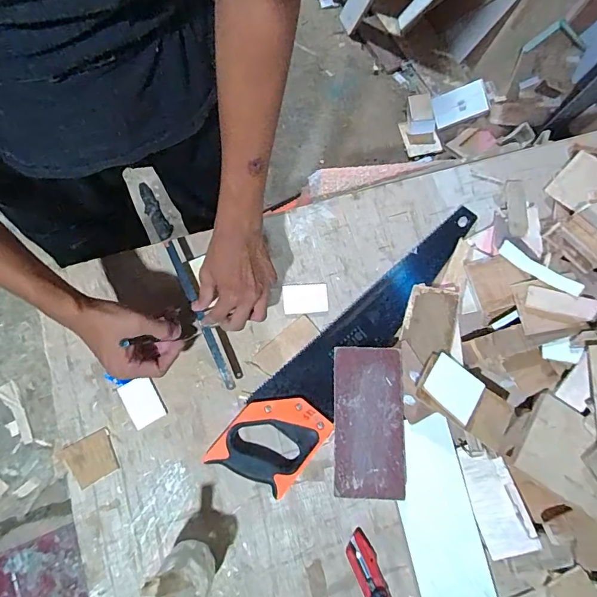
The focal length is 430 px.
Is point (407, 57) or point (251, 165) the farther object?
point (407, 57)

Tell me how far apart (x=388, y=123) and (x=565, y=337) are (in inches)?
44.16

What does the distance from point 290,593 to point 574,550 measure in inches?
14.85

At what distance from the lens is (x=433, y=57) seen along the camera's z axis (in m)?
1.553

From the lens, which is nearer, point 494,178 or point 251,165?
point 251,165

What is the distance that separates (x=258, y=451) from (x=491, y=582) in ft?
1.144

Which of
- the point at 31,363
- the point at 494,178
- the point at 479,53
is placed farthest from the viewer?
the point at 479,53

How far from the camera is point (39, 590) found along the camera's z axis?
3.332ft

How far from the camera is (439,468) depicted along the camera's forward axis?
0.582 meters

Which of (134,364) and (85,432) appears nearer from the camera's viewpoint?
(134,364)

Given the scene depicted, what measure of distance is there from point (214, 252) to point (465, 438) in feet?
1.364

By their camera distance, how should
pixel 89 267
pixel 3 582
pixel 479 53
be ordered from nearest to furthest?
1. pixel 89 267
2. pixel 3 582
3. pixel 479 53

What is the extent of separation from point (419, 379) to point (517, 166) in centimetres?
39.0

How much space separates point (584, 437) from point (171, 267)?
24.08 inches

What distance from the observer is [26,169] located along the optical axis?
17.95 inches

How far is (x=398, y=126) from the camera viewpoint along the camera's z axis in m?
1.488

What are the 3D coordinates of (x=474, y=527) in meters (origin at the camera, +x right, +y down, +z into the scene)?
(0.235, 0.306, 0.570)

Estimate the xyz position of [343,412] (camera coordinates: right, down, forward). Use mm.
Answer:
(60, 152, 571)

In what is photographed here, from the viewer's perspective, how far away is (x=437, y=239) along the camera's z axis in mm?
667

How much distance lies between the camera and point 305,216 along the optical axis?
2.163 feet

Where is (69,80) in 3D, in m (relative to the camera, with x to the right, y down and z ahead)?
(-0.190, -0.180, 0.353)

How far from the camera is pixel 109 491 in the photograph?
563mm

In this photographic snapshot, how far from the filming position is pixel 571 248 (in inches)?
24.28
